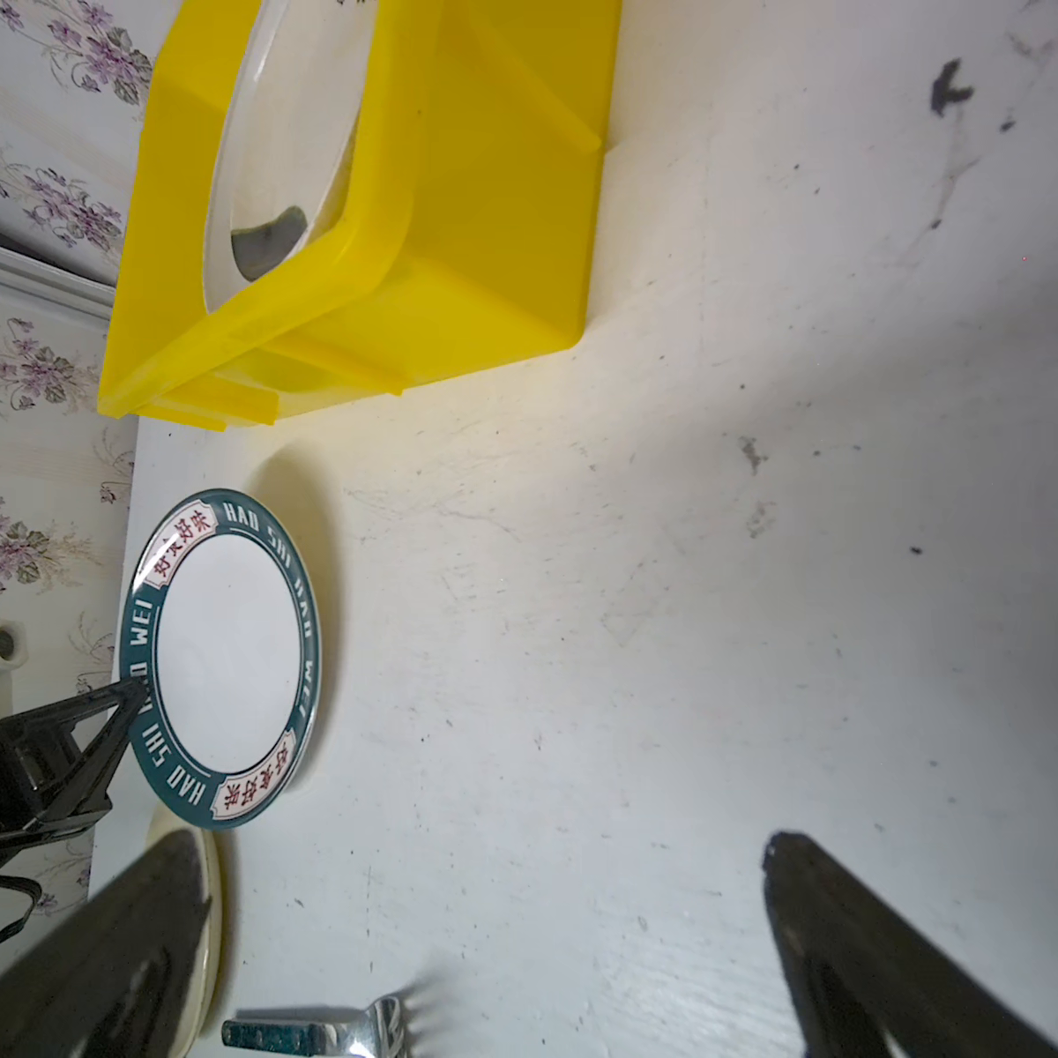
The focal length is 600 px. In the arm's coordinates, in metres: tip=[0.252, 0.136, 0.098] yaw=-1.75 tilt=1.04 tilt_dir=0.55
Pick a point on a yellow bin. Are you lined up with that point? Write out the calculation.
Yellow bin: pixel (441, 284)
Spot straight below the gripper: (737, 788)
Offset right in the picture ≈ -0.040 m
Offset up in the picture ≈ 0.129 m
Picture right, in the arm's axes = (cos(yaw), sin(yaw)) = (cos(-1.75), sin(-1.75)) = (-0.178, -0.984)
Picture up, in the arm's axes = (-sin(yaw), cos(yaw)) = (0.984, -0.178)
Move = offset right · picture right + offset up · picture up = -0.040 · (-0.178, -0.984) + 0.129 · (0.984, -0.178) = (0.134, 0.016) m
Target = tip + move = (0.252, 0.136) + (0.134, 0.016) = (0.386, 0.152) m
Length of the move = √(0.134² + 0.016²) = 0.135 m
Lined up (within 0.02 m)? 0.135 ≥ 0.02, so no
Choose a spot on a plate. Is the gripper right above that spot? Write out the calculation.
Plate: pixel (217, 614)
Spot straight below the gripper: (737, 788)
Offset right in the picture ≈ -0.318 m
Offset up in the picture ≈ 0.064 m
Picture right, in the arm's axes = (cos(yaw), sin(yaw)) = (cos(-1.75), sin(-1.75)) = (-0.178, -0.984)
Picture up, in the arm's axes = (-sin(yaw), cos(yaw)) = (0.984, -0.178)
Move = offset right · picture right + offset up · picture up = -0.318 · (-0.178, -0.984) + 0.064 · (0.984, -0.178) = (0.120, 0.302) m
Target = tip + move = (0.252, 0.136) + (0.120, 0.302) = (0.372, 0.438) m
Length of the move = √(0.120² + 0.302²) = 0.325 m
Lined up (within 0.02 m)? 0.325 ≥ 0.02, so no
